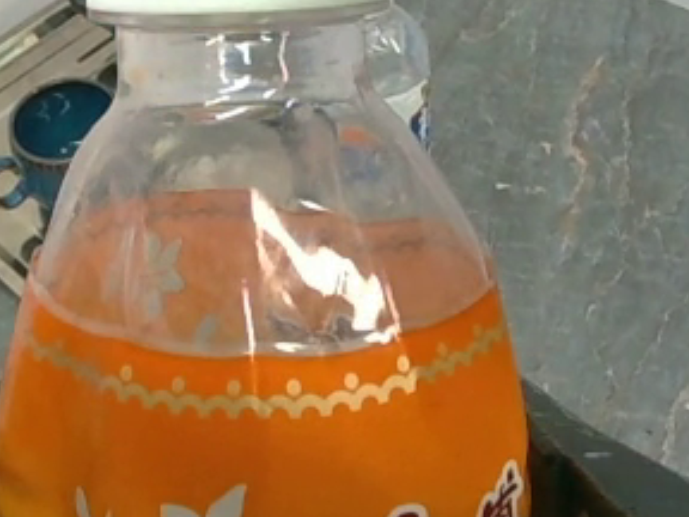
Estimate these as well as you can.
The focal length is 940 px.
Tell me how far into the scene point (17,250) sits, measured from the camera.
The depth is 61.3 cm.
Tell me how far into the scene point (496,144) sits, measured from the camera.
The depth is 65.4 cm.
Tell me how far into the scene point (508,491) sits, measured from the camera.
The depth is 9.2 cm.
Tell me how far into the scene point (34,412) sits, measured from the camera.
The depth is 8.9 cm.
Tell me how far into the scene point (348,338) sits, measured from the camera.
The depth is 8.2 cm.
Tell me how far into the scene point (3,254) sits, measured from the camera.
The depth is 60.9 cm.
